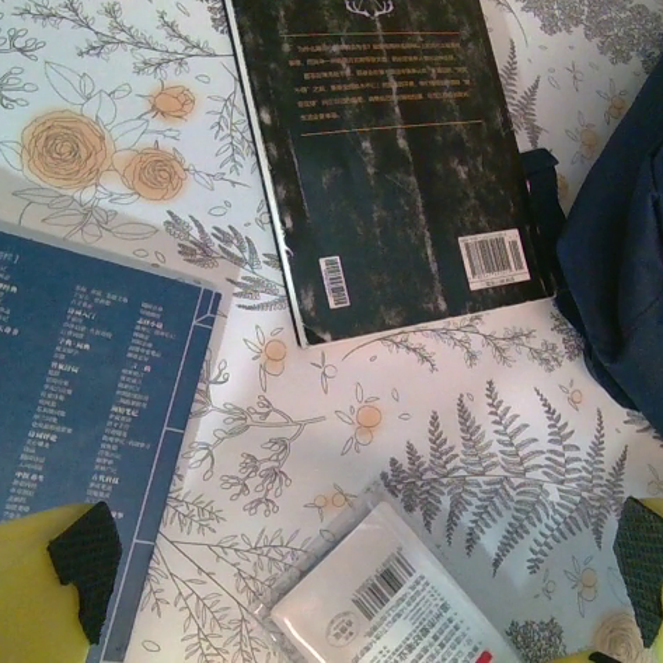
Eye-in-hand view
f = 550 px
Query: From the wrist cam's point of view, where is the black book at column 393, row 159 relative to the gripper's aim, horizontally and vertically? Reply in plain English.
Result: Move 1.6 cm to the right and 2.7 cm up to align with the black book at column 393, row 159.
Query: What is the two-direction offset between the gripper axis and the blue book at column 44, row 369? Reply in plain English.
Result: The sideways and vertical offset from the gripper's axis to the blue book at column 44, row 369 is 13.5 cm to the left and 4.5 cm down.
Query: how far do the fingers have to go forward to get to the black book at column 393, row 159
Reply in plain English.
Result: Approximately 22.4 cm.
